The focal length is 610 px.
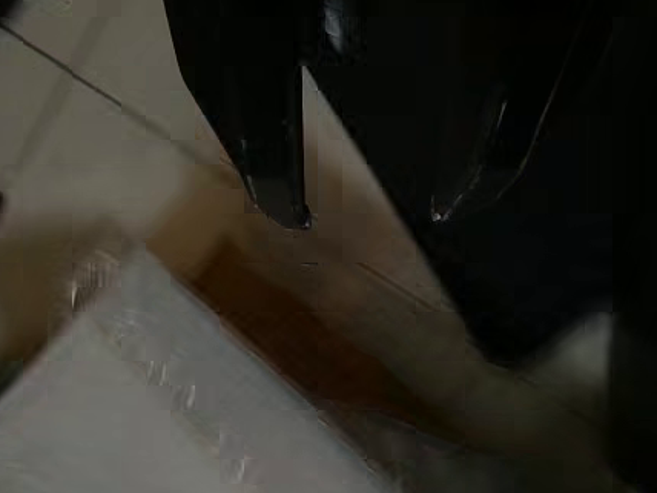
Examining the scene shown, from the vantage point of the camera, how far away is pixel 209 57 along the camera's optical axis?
0.070 meters

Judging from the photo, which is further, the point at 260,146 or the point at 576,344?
the point at 576,344

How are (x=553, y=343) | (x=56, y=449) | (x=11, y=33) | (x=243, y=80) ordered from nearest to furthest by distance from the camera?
(x=243, y=80) → (x=56, y=449) → (x=11, y=33) → (x=553, y=343)

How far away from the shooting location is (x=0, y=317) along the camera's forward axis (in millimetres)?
683

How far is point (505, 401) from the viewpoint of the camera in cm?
79.4

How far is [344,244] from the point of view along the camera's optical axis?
0.717m

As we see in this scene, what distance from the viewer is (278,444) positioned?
32.0 cm

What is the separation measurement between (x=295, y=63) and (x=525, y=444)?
83.4cm

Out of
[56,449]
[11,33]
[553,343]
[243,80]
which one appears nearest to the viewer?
[243,80]

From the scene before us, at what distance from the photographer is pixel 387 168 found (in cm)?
70.8

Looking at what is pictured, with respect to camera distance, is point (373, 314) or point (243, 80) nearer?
point (243, 80)

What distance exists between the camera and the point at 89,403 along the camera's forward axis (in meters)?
0.329

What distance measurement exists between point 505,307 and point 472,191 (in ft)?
2.356

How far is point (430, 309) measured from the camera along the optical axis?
2.473 feet

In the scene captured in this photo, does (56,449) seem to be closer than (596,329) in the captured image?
Yes

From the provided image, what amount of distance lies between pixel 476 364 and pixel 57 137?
568 mm

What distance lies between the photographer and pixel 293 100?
78mm

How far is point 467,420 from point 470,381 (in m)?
0.054

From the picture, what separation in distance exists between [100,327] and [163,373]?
4.5cm

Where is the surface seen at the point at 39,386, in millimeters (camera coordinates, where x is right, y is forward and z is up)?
(-163, 332, -79)

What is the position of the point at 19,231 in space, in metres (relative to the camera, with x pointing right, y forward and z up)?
(-0.345, 0.671, 0.017)

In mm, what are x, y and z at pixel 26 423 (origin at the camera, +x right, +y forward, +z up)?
(-169, 328, -99)

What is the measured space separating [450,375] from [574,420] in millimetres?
193
